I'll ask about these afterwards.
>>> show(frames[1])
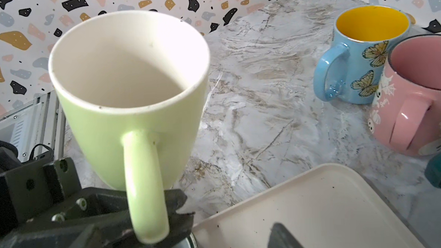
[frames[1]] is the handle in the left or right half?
Left
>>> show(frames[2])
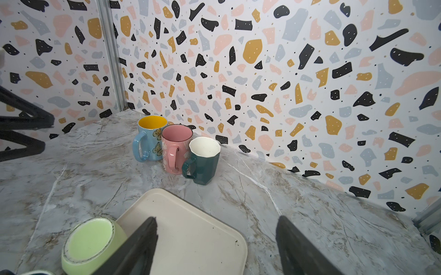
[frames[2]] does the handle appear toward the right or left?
Left
